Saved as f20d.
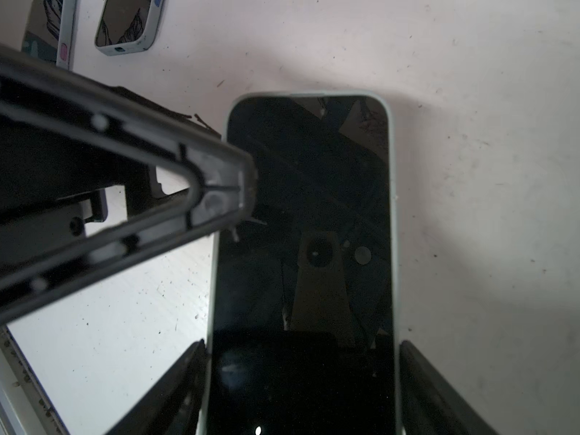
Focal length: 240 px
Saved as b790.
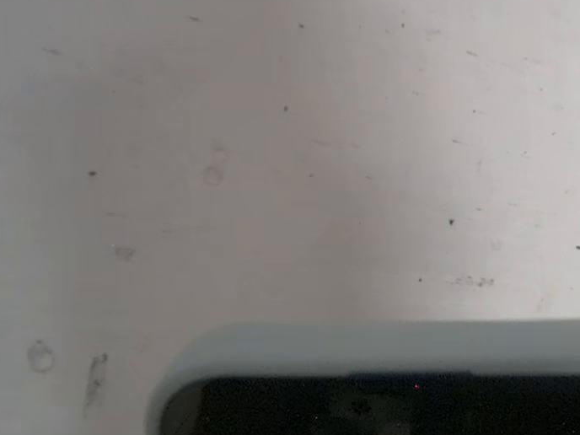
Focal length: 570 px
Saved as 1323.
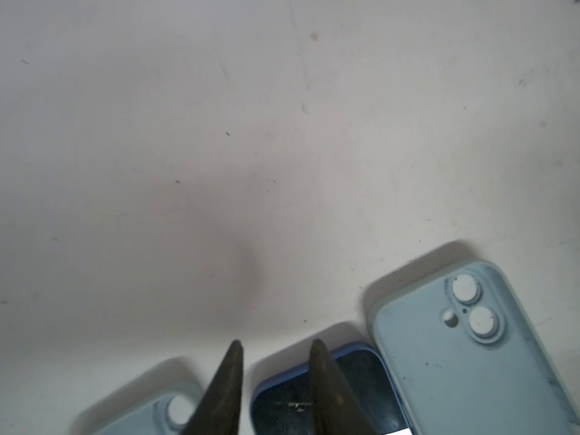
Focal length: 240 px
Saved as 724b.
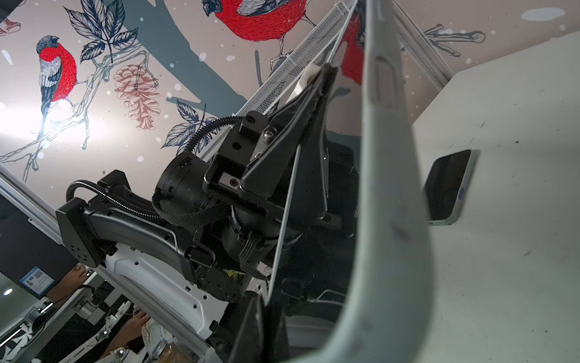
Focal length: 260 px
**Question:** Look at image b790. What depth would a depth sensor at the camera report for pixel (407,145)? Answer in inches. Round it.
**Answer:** Roughly 5 inches.

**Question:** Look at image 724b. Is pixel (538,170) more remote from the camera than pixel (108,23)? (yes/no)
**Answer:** No.

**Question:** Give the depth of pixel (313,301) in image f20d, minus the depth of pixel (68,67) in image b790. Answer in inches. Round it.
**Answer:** -1 inch.

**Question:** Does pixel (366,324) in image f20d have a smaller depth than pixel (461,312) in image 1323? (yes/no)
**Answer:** Yes.

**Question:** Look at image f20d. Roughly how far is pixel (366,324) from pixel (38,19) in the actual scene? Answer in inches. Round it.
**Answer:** Roughly 19 inches.

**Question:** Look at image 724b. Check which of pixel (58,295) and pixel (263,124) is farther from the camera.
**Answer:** Pixel (58,295).

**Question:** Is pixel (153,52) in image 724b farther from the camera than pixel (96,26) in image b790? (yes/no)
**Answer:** Yes.

